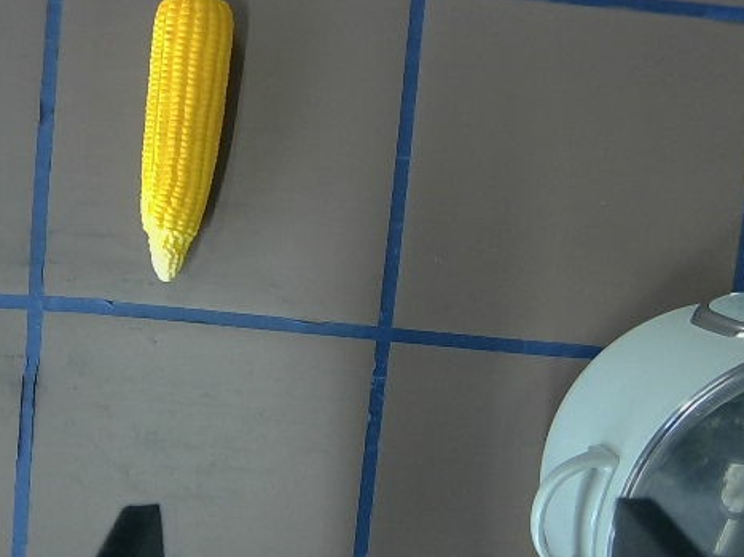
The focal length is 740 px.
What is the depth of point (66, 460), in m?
0.517
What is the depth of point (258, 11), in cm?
49.3
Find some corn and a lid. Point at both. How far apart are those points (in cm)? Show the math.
Corn: at (190, 45), depth ≈ 45.2 cm
Lid: at (736, 467), depth ≈ 47.8 cm
Difference in the image plane ≈ 44.0 cm
Depth difference = 47.8 − 45.2 = 2.6 cm
Total distance = √(difference in the image plane² + depth difference²) = √(44.0² + 2.6²) = 44.1 cm
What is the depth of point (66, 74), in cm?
49.5
